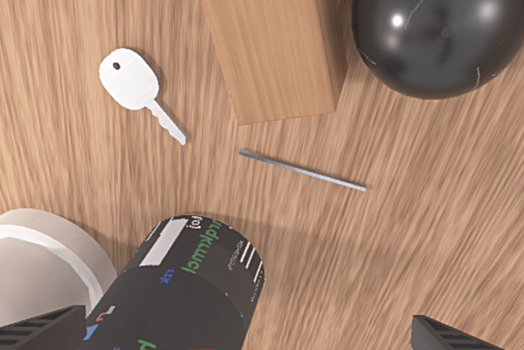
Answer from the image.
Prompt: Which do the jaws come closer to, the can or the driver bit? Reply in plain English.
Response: From the fingertips, the nearer of the can and the driver bit is the can.

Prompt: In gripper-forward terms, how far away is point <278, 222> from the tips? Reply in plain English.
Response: Depth-wise, along the approach, point <278, 222> lies in front of the fingers by 10.5 centimeters.

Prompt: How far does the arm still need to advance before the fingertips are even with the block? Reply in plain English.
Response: The remaining forward travel before the fingers are even with the block is 1.8 centimeters.

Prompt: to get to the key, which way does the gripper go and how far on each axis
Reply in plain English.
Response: In the end effector's own frame, reaching the key takes a move of 5.9 centimeters left, 7.9 centimeters up and 8.6 centimeters forward.

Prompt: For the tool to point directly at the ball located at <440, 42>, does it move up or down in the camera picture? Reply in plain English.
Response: To point right at the ball located at <440, 42>, the image-frame shift for the gripper is up.

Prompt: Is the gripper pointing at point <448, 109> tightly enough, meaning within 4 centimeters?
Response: No

